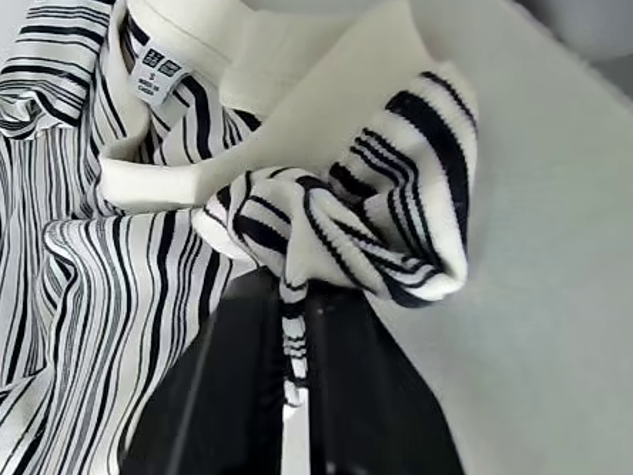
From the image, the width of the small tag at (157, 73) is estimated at 0.7 inches.
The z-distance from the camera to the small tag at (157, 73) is 6.3 inches.
